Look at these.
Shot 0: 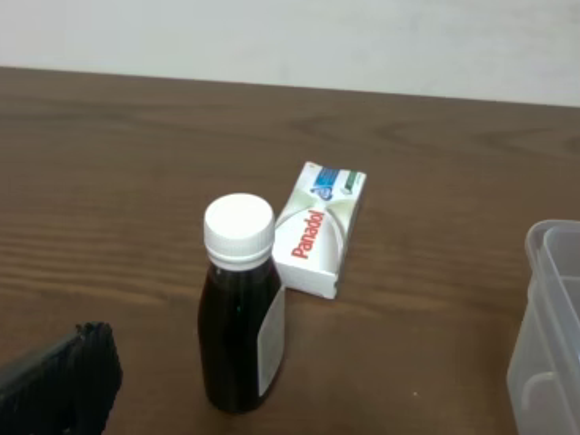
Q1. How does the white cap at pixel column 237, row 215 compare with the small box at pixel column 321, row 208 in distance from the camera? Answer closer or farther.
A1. closer

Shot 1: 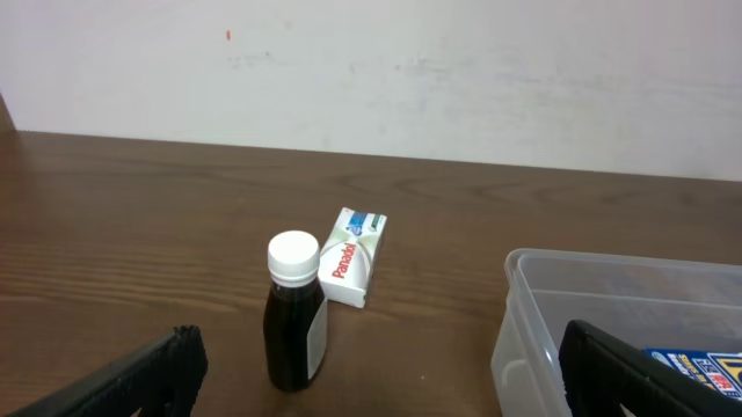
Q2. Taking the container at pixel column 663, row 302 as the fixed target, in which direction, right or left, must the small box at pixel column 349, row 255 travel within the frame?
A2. right

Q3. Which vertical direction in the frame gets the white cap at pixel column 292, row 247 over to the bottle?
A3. down

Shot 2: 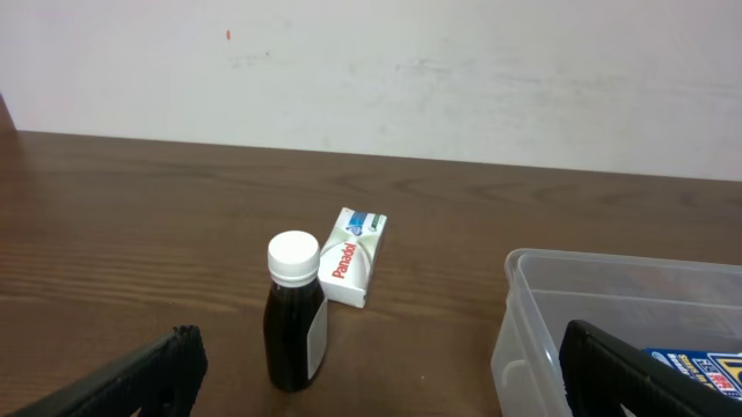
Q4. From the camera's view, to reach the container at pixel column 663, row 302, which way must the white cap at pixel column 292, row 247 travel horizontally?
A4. right

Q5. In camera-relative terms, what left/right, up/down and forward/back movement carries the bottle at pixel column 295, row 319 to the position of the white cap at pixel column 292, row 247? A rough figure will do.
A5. 0 cm left, 4 cm up, 1 cm back

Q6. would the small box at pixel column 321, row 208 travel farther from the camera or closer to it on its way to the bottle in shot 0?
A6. closer

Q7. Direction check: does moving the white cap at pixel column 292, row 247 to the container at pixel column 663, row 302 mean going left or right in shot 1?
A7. right

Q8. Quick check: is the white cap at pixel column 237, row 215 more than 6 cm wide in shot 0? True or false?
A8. false

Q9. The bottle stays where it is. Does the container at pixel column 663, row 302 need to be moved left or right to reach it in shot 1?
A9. left

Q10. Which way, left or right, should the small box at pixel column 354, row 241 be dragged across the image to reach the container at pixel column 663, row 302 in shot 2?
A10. right

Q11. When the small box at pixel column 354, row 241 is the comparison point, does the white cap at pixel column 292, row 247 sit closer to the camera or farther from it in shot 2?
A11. closer

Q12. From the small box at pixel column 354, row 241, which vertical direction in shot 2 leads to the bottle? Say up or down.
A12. down

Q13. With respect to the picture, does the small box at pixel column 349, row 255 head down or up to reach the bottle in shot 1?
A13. down

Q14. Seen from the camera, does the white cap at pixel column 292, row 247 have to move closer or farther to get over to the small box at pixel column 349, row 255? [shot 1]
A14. farther

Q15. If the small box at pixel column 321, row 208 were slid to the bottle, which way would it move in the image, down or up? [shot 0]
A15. down

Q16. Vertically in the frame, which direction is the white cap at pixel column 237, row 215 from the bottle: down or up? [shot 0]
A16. up

